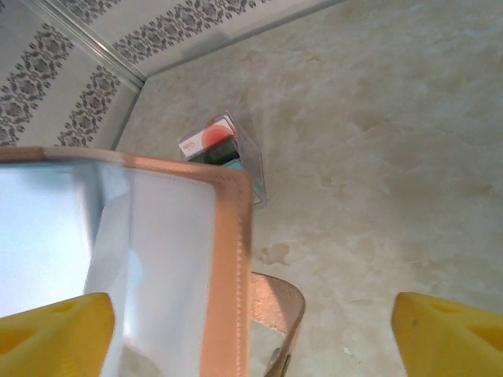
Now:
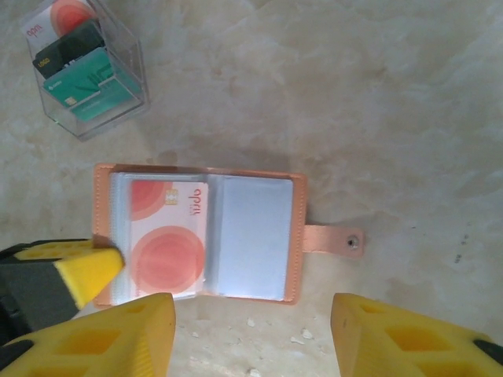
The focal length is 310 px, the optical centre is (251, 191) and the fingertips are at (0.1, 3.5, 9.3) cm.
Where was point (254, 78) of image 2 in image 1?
[361, 187]
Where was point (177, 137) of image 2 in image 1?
[290, 232]
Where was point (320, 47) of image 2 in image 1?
[423, 165]
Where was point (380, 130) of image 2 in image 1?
[490, 242]
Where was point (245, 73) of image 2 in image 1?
[353, 182]
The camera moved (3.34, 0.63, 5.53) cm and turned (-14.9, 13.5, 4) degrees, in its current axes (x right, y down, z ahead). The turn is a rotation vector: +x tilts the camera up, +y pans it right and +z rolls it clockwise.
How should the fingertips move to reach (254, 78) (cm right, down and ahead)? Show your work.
In image 1: (361, 187)
Lens distortion: small
Corrected for the turn = (361, 187) rotated by (14.9, -13.5, -4) degrees = (283, 101)
Parallax in x = 283 - 254 = 29 px
Pixels from centre = 283 - 251 = 32 px
Depth = (focal length * move right - pixels from centre * move ahead) / parallax = (310 * 3.34 - 32 * 5.53) / 29 = (1035.4 - 176.96) / 29 = 858.44 / 29 = 29.6 cm
Right of the camera = (x - centre x) * depth / focal length = (254 - 251) * 29.6 / 310 = 0.3 cm
Down from the camera = (y - centre y) * depth / focal length = (78 - 191) * 29.6 / 310 = -10.8 cm
Offset = (right, down, depth) - fingertips = (0.3, -10.8, 29.6) - (0.1, 3.5, 9.3) = (0.2, -14.3, 20.3) cm
Is that point where the fingertips would close? no
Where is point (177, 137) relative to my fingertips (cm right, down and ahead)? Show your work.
In image 1: (290, 232)
Lens distortion: small
Corrected for the turn = (290, 232) rotated by (14.9, -13.5, -4) degrees = (216, 150)
Parallax in x = 216 - 177 = 39 px
Pixels from centre = 216 - 251 = -35 px
Depth = (focal length * move right - pixels from centre * move ahead) / parallax = (310 * 3.34 - (-35) * 5.53) / 39 = (1035.4 - (-193.55)) / 39 = 1228.95 / 39 = 31.5 cm
Right of the camera = (x - centre x) * depth / focal length = (177 - 251) * 31.5 / 310 = -7.5 cm
Down from the camera = (y - centre y) * depth / focal length = (137 - 191) * 31.5 / 310 = -5.5 cm
Offset = (right, down, depth) - fingertips = (-7.5, -5.5, 31.5) - (0.1, 3.5, 9.3) = (-7.6, -9.0, 22.2) cm
Is that point where the fingertips would close? no
